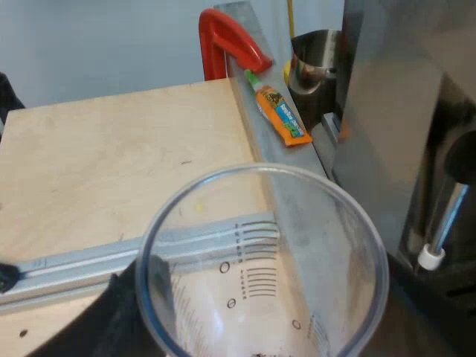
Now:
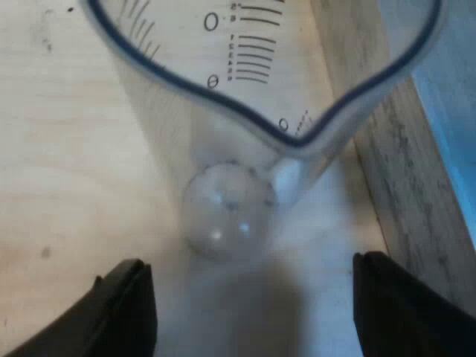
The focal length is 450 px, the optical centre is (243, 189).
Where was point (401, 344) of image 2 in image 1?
on the gripper
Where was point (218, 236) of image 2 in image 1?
out of view
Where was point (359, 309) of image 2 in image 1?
on the gripper
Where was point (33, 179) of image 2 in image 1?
out of view
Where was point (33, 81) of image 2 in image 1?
hidden
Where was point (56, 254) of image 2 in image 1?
out of view
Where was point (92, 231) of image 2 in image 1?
out of view
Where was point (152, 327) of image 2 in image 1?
on the gripper
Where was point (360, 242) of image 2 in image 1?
out of view
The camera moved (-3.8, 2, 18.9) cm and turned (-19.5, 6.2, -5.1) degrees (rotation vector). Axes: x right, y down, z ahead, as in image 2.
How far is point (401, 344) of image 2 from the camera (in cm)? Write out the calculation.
In image 1: it moves with the camera, so can't triangulate
Depth ≈ 9.4 cm
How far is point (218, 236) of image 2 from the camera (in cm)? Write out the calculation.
In image 1: out of view, so can't triangulate
Depth ≈ 16.4 cm
